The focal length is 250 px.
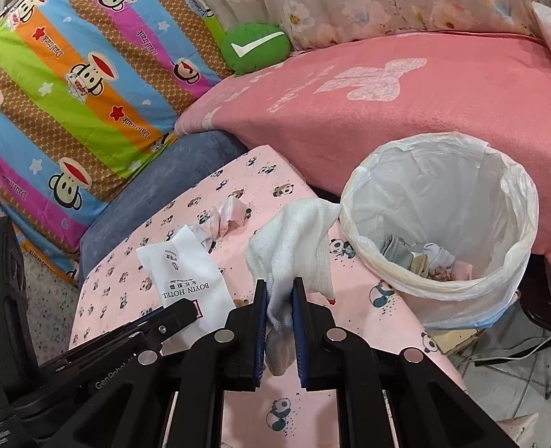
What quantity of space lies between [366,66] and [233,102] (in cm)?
46.0

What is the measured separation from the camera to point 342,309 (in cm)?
21.7

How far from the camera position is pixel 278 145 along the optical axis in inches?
24.37

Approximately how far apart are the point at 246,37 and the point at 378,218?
1.173 m

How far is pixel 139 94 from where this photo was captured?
33.36 inches

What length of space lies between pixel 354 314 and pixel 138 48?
1190 mm

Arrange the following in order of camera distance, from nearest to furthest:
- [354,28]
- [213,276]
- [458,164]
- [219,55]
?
[213,276] < [458,164] < [354,28] < [219,55]

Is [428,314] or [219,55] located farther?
[219,55]

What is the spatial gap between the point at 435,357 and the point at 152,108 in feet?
3.915

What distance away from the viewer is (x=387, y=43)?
60.6cm

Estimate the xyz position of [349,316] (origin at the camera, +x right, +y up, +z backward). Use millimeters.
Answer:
(67, -84, -209)

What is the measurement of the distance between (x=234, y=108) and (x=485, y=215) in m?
0.708

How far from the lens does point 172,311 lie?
14.4cm

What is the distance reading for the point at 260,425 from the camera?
17.0cm

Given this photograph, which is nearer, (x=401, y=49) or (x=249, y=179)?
(x=249, y=179)

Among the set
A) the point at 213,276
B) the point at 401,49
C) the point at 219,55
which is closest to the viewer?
the point at 213,276

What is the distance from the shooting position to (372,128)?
378 millimetres

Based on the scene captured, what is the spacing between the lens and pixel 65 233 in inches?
30.40

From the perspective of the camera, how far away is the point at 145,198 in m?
0.718

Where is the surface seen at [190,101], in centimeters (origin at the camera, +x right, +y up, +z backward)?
(-40.8, 58.6, -103.8)

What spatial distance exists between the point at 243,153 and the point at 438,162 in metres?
0.685

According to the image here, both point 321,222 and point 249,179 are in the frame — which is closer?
point 321,222

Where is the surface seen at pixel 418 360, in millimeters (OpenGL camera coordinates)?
(46, -43, -61)
